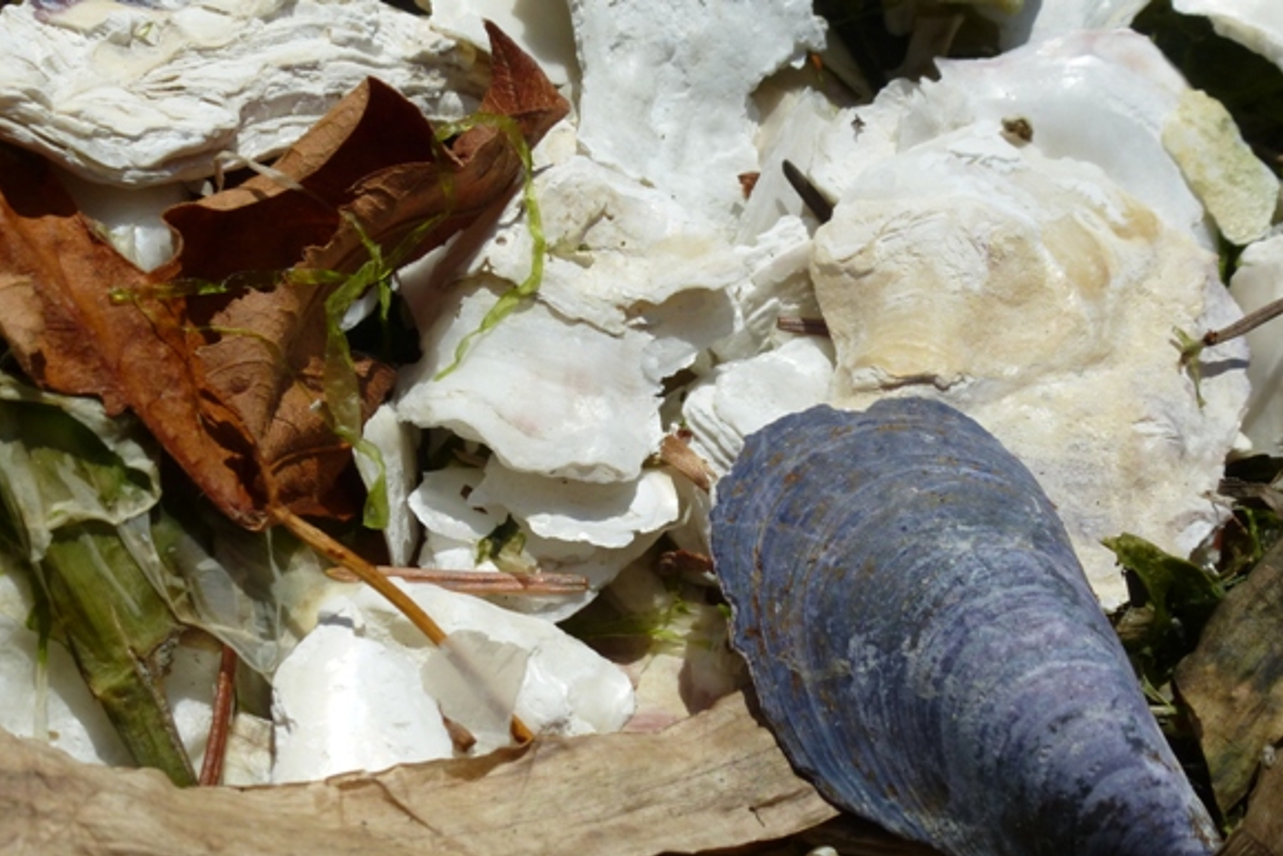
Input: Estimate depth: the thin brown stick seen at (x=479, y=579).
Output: 196 mm
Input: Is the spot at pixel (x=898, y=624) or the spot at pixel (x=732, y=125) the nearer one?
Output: The spot at pixel (x=898, y=624)
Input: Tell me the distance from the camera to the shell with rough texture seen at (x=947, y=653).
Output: 179 mm
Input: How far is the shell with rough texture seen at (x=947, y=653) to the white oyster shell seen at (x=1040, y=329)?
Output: 40 mm
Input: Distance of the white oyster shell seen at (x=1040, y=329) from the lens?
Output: 203 mm
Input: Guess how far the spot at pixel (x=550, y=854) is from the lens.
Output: 177 mm
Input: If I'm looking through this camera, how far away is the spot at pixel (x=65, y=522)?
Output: 183 mm
